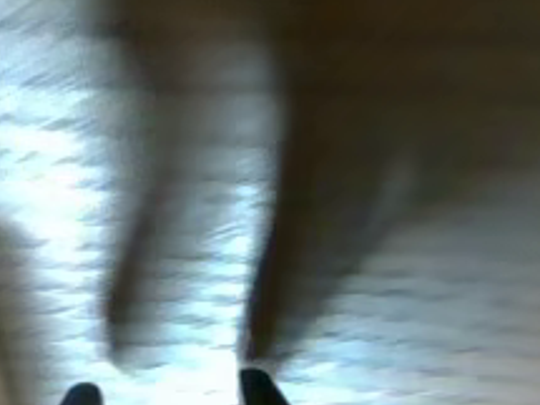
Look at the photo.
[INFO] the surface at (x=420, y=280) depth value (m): 0.092
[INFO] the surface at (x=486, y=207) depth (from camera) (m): 0.086
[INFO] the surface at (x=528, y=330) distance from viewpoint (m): 0.096
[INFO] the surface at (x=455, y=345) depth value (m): 0.098
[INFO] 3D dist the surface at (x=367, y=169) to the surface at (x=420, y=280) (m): 0.016
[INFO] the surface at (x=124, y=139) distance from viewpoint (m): 0.083
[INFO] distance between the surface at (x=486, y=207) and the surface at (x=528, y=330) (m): 0.018
